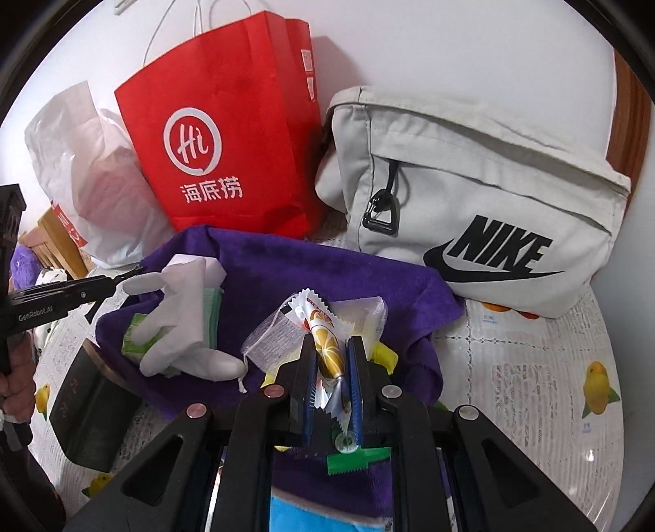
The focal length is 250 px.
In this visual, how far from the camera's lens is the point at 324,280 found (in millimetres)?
260

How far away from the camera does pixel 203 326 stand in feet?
0.651

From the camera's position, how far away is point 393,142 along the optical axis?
0.575ft

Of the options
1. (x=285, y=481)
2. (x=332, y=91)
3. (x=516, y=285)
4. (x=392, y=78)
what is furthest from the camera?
(x=332, y=91)

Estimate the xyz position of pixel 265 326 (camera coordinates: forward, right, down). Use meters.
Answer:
(0.208, -0.058, 0.041)

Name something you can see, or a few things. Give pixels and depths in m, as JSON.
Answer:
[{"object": "grey Nike bag", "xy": [470, 204], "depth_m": 0.169}]

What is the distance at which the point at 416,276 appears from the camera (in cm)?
22.2

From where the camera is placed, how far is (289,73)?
0.180m

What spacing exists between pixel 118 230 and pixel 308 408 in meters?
0.389

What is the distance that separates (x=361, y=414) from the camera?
67 mm

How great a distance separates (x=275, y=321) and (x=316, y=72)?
301 millimetres

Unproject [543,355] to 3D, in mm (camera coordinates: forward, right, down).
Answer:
(179, 212, 78)

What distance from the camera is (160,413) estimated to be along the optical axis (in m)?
0.176

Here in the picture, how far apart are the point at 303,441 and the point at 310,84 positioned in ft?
1.043

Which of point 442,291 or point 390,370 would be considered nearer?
point 390,370

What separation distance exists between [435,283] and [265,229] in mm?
200

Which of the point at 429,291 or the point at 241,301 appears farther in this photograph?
the point at 241,301

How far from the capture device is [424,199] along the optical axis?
18.5 centimetres
